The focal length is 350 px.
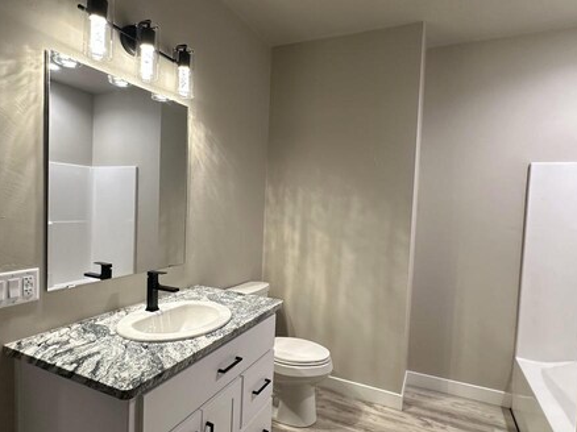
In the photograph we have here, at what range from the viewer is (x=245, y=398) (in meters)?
1.56

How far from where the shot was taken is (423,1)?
2096 mm

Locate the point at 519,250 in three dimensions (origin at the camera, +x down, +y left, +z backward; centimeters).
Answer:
(25, -162, -245)

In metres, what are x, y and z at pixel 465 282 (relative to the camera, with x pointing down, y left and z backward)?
(0.49, -1.31, -2.59)

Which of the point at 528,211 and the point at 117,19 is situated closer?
the point at 117,19

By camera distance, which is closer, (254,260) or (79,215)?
(79,215)

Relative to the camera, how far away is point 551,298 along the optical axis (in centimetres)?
234

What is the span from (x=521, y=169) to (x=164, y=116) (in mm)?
2331

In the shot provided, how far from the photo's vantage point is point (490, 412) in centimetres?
244

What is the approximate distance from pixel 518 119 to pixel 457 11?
2.77 ft

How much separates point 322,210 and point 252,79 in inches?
42.0

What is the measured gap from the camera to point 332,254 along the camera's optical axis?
261 centimetres

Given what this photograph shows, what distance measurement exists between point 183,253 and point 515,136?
2340 millimetres

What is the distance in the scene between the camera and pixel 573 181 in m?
2.26

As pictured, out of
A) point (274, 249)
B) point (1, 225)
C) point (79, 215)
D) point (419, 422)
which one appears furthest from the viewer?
point (274, 249)

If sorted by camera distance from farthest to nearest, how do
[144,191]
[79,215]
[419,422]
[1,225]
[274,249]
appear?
[274,249], [419,422], [144,191], [79,215], [1,225]

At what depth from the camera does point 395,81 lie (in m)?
2.38

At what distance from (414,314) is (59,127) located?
2572 millimetres

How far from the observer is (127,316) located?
4.86 feet

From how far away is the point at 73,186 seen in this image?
1.41 metres

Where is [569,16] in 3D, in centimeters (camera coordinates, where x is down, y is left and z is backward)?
(-122, -173, -217)

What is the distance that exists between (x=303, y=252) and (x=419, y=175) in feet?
3.49

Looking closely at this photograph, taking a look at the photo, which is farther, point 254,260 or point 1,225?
point 254,260
